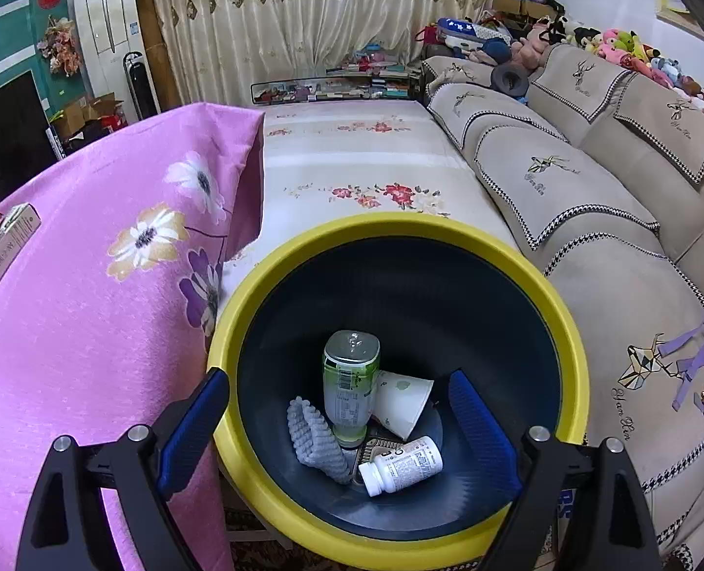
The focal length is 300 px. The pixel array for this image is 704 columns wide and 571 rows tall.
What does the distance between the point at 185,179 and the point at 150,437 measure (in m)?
0.193

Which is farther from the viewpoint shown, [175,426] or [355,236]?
[355,236]

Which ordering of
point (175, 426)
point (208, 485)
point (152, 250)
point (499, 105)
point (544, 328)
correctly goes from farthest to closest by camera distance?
point (499, 105) → point (544, 328) → point (152, 250) → point (208, 485) → point (175, 426)

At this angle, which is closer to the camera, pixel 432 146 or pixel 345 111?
pixel 432 146

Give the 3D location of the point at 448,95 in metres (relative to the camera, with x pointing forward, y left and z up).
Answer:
(1.321, -0.527, 1.019)

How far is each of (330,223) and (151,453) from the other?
187mm

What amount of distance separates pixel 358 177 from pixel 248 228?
765 mm

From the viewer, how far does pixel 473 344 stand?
0.820 feet

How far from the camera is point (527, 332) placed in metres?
0.193

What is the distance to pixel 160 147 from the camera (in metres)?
0.224

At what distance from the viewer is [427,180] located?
3.703ft

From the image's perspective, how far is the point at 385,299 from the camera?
262mm

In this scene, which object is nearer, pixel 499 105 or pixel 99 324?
pixel 99 324

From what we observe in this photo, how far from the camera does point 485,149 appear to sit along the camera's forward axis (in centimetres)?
99.2

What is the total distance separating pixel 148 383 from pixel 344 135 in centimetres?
156.5

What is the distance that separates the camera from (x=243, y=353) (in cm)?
17.0

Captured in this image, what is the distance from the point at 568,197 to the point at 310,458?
0.833m

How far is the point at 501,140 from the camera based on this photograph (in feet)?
2.991

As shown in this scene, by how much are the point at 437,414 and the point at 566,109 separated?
5.295 ft

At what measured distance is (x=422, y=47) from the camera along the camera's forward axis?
5.832 ft

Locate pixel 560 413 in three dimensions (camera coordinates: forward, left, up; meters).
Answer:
(0.138, -0.128, -0.076)

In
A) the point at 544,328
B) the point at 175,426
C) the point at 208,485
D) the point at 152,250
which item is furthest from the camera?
the point at 544,328

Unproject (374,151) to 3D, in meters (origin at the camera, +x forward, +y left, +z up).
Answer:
(1.304, -0.109, 0.629)
